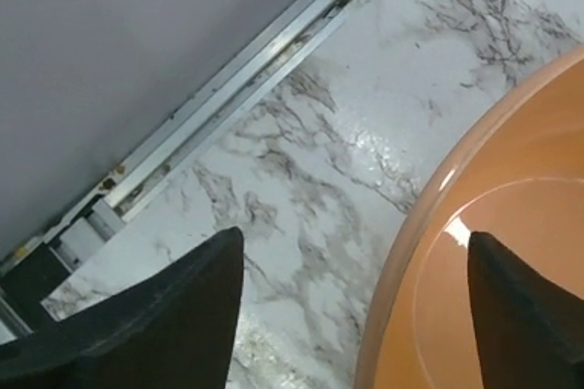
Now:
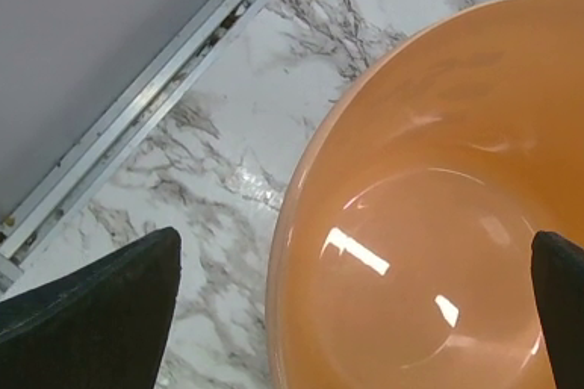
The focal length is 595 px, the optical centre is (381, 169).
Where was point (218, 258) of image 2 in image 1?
[318, 242]
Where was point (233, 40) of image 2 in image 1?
[364, 4]
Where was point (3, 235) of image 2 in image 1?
[113, 182]
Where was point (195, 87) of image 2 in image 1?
[317, 52]
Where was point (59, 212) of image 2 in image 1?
[166, 168]
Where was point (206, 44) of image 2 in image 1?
[334, 6]
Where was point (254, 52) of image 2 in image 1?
[385, 20]
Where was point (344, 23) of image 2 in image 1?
out of view
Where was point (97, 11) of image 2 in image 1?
out of view
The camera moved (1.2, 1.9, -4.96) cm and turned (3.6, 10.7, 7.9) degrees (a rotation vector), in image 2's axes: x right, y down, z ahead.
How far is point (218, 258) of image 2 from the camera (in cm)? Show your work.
Same point in image 1: (318, 242)
Lens distortion: small
Corrected for the turn = (318, 242) rotated by (-3.6, -10.7, -7.9) degrees = (215, 300)
Shift in y = 300 - 258 = 42 px
Pixels from centre = 300 - 169 = 131 px
Depth = (focal length · move down - pixels from centre · move ahead) / shift = (595 · 1.9 - 131 · (-4.96)) / 42 = (1130.5 - (-649.76)) / 42 = 1780.26 / 42 = 42.4 cm
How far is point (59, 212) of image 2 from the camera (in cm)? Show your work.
Same point in image 1: (166, 168)
Lens distortion: small
Corrected for the turn = (166, 168) rotated by (-3.6, -10.7, -7.9) degrees = (34, 248)
Shift in y = 248 - 212 = 36 px
Pixels from centre = 248 - 169 = 79 px
Depth = (focal length · move down - pixels from centre · move ahead) / shift = (595 · 1.9 - 79 · (-4.96)) / 36 = (1130.5 - (-391.84)) / 36 = 1522.34 / 36 = 42.3 cm
